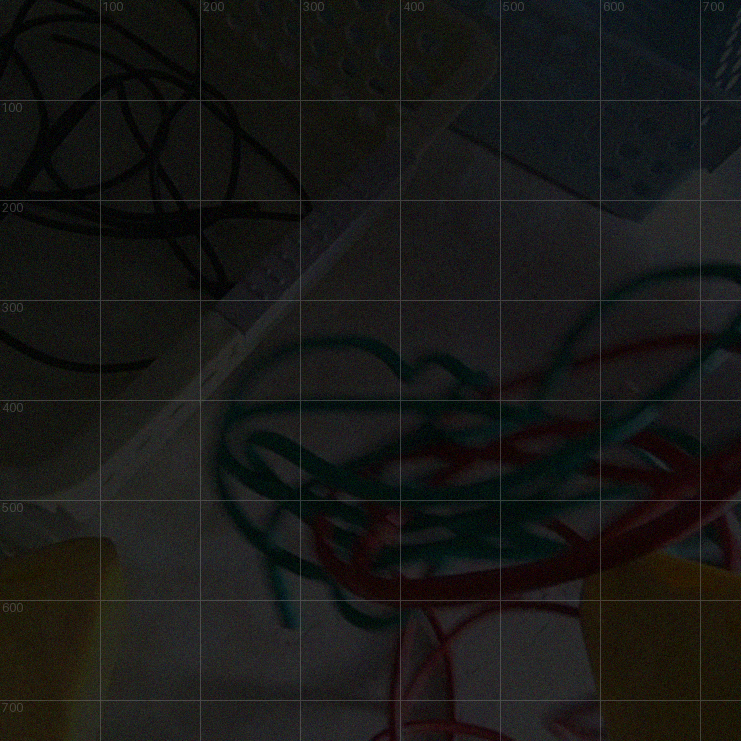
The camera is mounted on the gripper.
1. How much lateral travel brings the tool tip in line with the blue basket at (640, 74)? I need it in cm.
right 11 cm
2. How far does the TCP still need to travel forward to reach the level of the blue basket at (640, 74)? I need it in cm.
20 cm
